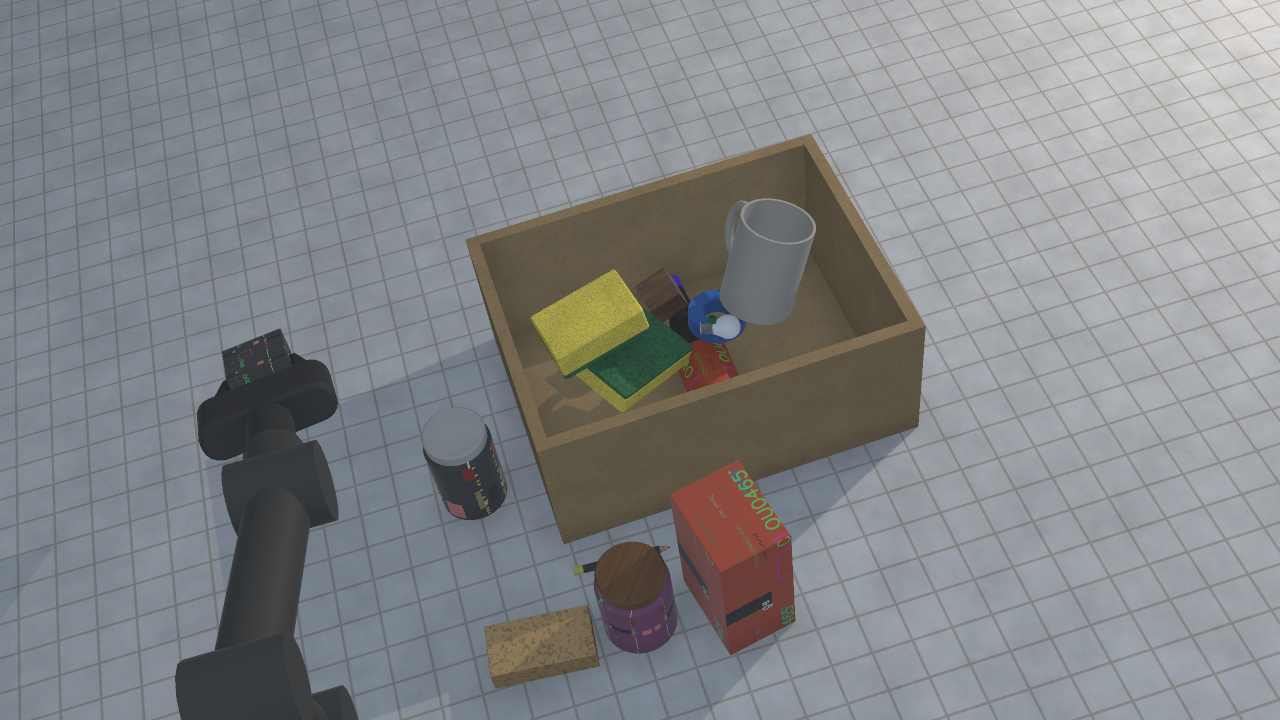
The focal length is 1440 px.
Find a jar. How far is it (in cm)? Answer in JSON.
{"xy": [464, 463], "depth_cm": 145.2}
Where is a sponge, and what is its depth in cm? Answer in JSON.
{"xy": [638, 365], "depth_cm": 151.2}
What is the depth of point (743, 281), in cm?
150.7
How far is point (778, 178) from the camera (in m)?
1.617
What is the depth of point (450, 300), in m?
1.733
